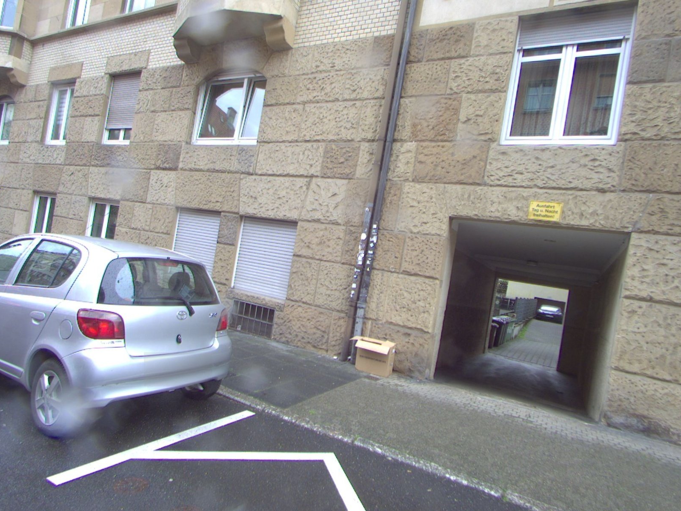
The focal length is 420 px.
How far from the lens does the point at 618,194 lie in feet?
17.6

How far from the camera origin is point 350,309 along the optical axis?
6.70 meters

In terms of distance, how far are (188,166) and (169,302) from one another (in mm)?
6209

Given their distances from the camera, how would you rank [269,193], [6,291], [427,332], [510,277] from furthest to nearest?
[510,277] > [269,193] > [427,332] > [6,291]

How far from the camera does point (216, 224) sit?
8.61m

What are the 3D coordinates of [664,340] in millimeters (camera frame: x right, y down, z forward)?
(3723, 939, 5000)

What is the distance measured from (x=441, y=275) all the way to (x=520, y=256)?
15.6 ft

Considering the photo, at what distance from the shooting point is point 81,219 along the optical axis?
10774 millimetres

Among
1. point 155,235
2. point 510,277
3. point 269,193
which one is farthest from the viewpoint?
point 510,277

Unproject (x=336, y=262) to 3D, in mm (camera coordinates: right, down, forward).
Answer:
(-66, 118, 7088)

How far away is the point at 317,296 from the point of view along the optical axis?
7190mm

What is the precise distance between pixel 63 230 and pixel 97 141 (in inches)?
99.2

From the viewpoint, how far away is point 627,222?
5.28m

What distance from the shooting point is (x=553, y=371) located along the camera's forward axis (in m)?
13.3

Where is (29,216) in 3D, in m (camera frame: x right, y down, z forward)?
(-9.25, -1.11, 12.10)

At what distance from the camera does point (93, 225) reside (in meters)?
10.8

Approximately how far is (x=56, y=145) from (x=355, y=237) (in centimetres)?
1019

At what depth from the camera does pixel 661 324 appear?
198 inches

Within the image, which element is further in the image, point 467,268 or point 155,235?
point 467,268

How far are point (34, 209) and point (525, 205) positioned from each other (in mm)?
13305

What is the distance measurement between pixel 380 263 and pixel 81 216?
8518 millimetres

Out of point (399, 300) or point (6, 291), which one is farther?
point (399, 300)
